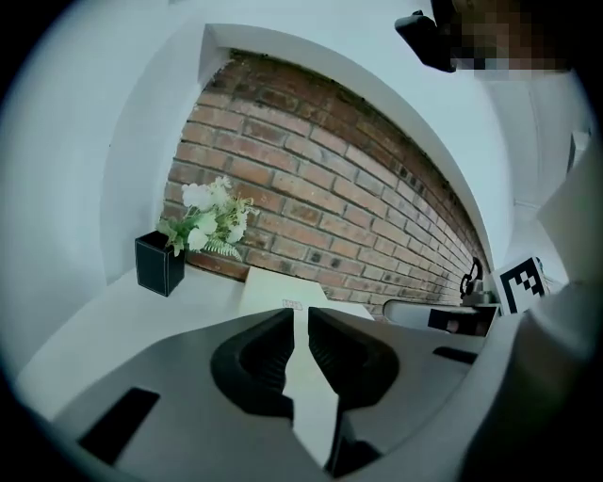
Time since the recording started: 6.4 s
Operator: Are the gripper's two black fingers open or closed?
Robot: Slightly open
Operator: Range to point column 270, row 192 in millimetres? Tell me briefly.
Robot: Close to 389 millimetres.
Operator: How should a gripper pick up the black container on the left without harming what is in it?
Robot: Grip its sides gently, keeping it upright
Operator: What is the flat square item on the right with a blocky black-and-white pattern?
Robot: It is a printed fiducial marker, similar to a QR code.
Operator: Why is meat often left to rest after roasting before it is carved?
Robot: Resting helps the meat keep more of its juices when it is cut.
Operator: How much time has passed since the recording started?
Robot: 6.4 seconds have passed since the recording started.
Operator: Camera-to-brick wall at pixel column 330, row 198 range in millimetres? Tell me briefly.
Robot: Estimated at 433 millimetres.
